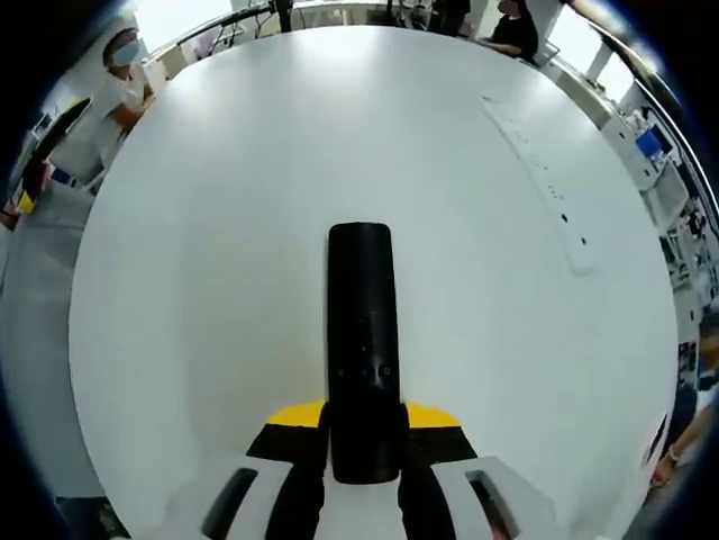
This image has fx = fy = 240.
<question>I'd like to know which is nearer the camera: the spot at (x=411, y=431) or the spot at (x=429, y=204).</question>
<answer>spot at (x=411, y=431)</answer>
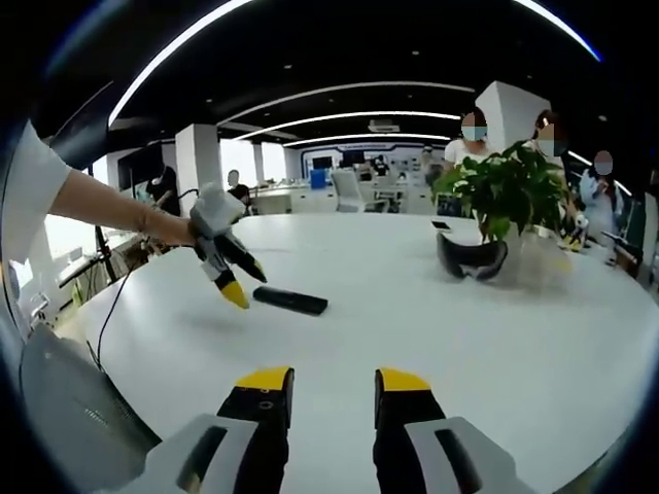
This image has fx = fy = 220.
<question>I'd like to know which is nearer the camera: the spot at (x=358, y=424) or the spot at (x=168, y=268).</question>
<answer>spot at (x=358, y=424)</answer>
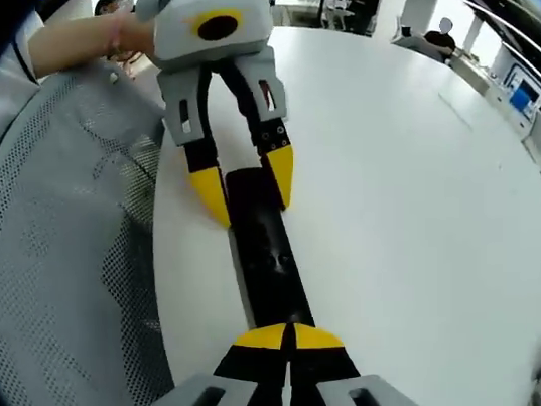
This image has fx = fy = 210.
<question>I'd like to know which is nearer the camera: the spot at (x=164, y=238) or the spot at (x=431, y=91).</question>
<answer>spot at (x=164, y=238)</answer>
